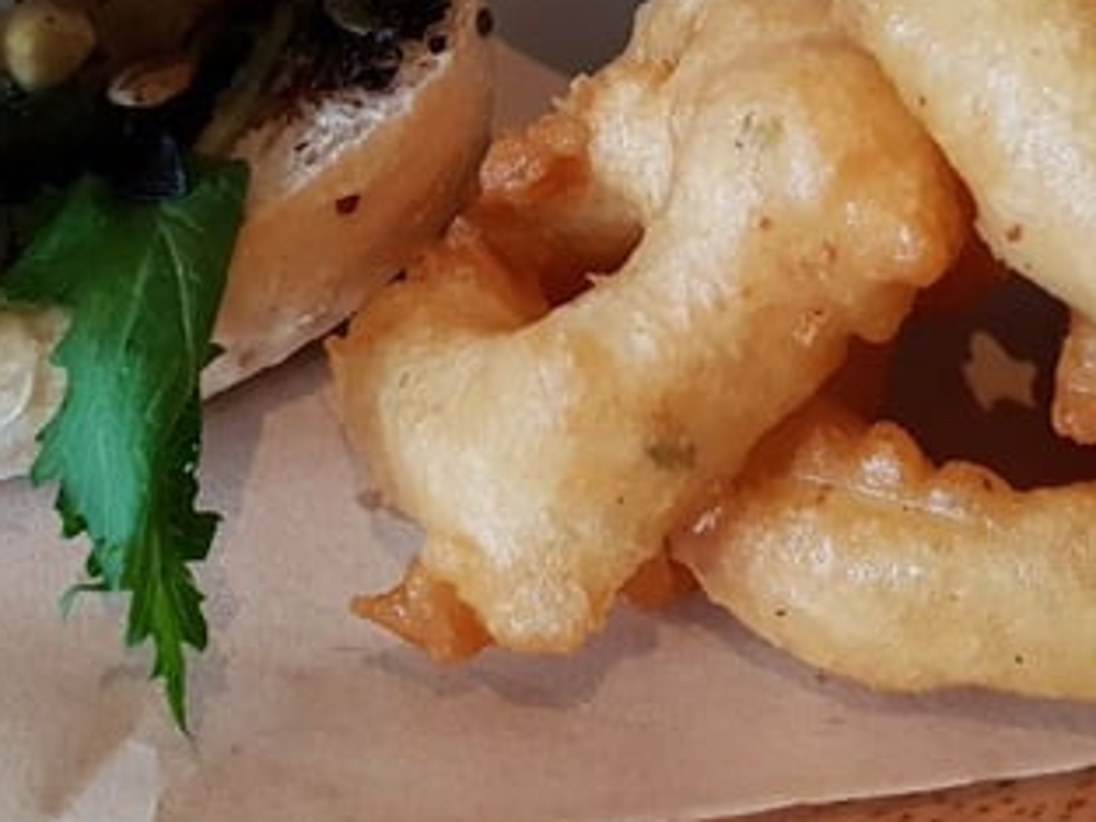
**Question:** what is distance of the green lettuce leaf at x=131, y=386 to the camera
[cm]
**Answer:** Maybe 33 centimeters.

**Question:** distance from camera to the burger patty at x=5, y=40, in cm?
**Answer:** Looks like 34 centimeters.

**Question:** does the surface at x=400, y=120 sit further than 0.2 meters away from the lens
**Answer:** Yes.

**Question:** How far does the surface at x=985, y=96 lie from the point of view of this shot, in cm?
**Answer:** Its depth is about 31 centimeters.

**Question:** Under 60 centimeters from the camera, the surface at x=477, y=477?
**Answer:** Yes.

